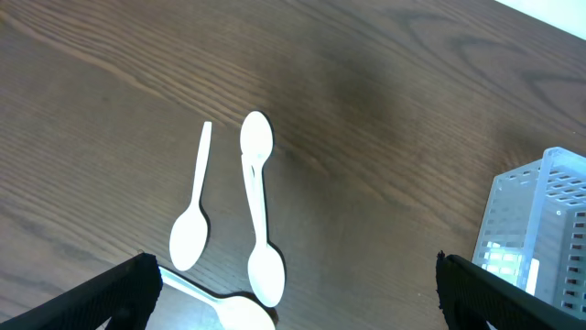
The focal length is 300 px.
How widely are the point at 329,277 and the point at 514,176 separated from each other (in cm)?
24.2

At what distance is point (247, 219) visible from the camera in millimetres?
337

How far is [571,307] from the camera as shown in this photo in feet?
1.076

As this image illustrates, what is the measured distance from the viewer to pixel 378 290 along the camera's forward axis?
33.1cm

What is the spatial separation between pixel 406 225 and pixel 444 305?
0.897ft

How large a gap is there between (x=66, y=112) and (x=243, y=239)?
259 mm

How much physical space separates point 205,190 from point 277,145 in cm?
9.9

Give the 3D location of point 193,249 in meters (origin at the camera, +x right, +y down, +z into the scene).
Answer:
(-0.110, 0.091, 0.321)

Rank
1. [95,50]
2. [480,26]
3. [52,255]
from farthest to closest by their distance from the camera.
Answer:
[480,26] → [95,50] → [52,255]

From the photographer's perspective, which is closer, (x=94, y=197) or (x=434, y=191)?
(x=94, y=197)

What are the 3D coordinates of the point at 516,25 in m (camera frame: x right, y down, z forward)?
(0.324, -0.206, 0.431)

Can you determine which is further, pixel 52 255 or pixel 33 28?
pixel 33 28

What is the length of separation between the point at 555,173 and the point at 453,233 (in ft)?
0.399

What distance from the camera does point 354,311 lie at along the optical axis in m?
0.324

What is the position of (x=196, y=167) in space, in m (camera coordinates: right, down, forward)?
(-0.115, 0.002, 0.346)

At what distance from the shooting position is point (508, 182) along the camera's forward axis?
1.133 feet

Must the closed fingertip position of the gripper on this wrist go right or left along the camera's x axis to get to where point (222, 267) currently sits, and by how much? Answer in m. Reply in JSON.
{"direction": "left", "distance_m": 0.078}

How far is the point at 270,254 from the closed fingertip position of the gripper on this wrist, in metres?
0.241

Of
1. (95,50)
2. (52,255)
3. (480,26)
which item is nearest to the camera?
(52,255)

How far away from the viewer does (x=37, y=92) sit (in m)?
0.352

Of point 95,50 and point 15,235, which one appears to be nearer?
point 15,235

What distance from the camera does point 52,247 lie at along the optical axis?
0.315 metres

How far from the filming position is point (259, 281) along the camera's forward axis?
1.048 feet

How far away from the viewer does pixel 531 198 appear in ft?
0.952

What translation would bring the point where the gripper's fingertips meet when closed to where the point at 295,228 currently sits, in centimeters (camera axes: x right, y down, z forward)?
(0.1, 3.8, 24.4)

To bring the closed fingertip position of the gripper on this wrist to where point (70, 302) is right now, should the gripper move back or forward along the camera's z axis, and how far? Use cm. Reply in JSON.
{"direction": "back", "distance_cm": 3.3}

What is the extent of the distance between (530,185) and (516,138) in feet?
0.374
